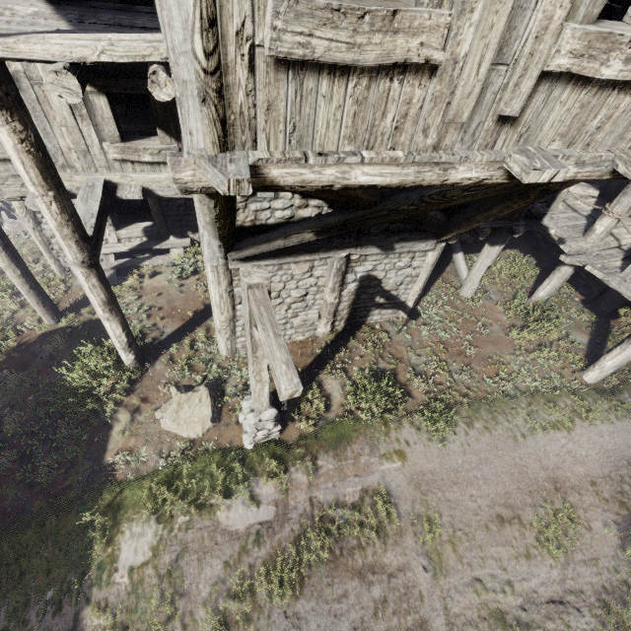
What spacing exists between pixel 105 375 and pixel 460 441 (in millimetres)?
8523

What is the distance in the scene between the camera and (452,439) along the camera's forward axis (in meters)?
6.96

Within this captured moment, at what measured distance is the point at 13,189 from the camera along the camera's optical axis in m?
6.43

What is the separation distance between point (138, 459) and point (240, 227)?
211 inches

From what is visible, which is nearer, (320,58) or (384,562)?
(320,58)

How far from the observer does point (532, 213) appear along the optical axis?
9.24 m

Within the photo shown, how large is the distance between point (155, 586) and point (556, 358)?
10.3 m

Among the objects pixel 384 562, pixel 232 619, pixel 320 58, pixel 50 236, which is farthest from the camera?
pixel 50 236

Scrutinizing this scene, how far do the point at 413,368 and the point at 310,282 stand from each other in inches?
141

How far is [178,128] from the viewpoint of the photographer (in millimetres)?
6410

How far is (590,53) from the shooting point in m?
2.66

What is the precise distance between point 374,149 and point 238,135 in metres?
1.21

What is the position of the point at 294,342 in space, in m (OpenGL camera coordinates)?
(-0.57, -0.74, -8.55)

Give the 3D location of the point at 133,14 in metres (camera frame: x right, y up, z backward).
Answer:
(-2.81, 4.65, -4.87)

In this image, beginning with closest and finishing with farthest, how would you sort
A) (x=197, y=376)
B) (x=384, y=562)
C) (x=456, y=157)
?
(x=456, y=157) < (x=384, y=562) < (x=197, y=376)

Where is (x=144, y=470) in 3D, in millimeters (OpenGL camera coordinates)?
(-3581, -3251, -6605)

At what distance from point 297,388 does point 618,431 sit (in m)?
8.61

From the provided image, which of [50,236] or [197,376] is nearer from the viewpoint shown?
[197,376]

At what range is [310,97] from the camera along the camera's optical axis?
95.8 inches

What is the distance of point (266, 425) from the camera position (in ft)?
21.0

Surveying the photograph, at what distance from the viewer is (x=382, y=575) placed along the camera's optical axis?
546 cm

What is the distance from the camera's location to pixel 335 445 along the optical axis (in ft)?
22.4

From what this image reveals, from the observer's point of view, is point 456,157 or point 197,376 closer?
point 456,157
